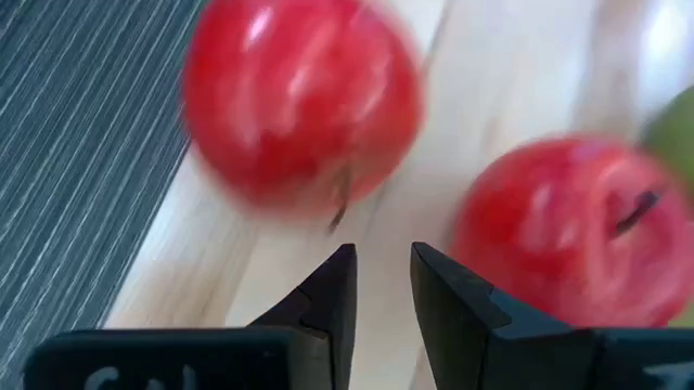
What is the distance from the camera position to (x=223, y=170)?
10.2 cm

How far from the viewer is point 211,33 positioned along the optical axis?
10.2 cm

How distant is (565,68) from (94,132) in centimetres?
24.5

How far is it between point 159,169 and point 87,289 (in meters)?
0.054

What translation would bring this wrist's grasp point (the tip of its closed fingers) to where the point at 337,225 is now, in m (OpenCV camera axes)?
(-0.016, -0.007, 0.052)

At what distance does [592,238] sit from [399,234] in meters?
0.078

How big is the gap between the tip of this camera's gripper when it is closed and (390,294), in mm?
59

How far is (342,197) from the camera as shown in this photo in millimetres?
122

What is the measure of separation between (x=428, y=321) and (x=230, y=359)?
0.207 ft

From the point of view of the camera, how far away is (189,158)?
0.150 m

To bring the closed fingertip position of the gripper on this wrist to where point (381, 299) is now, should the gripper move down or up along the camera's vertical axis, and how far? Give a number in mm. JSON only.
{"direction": "down", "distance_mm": 27}

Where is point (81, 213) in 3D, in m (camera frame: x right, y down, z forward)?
(-0.106, 0.006, 0.137)

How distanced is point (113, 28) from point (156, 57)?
0.021m

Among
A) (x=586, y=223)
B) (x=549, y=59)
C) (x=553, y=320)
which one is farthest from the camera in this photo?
(x=549, y=59)

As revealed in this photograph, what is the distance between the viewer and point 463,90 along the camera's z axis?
18.7 cm

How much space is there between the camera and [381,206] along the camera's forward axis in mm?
167

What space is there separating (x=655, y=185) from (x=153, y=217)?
185 mm

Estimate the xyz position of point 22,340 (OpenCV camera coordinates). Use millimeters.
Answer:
(-120, 52, 128)

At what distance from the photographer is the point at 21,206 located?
0.133 meters

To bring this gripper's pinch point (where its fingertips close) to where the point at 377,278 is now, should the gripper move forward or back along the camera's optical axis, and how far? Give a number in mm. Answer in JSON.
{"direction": "forward", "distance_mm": 53}

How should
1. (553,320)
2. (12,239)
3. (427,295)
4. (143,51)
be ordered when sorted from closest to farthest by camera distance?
(553,320) < (427,295) < (12,239) < (143,51)

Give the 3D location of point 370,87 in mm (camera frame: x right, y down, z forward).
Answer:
(6, -33, 103)

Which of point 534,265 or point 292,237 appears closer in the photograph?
point 534,265

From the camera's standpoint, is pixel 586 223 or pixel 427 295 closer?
pixel 427 295

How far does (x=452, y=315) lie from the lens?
0.073 metres

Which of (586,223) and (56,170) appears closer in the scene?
(586,223)

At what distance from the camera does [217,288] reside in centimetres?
14.6
